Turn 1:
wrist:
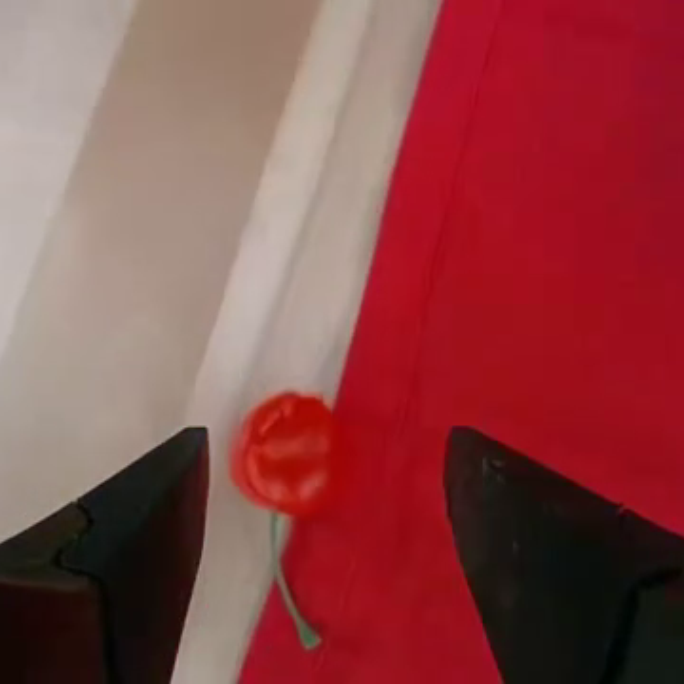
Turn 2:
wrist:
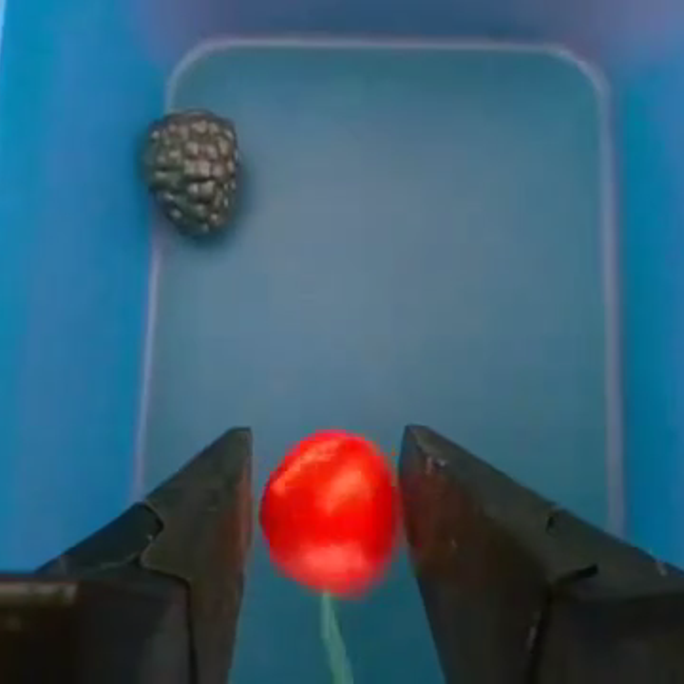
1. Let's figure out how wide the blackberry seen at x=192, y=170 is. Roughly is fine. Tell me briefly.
Roughly 21 mm.
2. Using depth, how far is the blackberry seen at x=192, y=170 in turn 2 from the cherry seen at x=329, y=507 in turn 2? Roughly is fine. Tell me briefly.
They're about 79 mm apart.
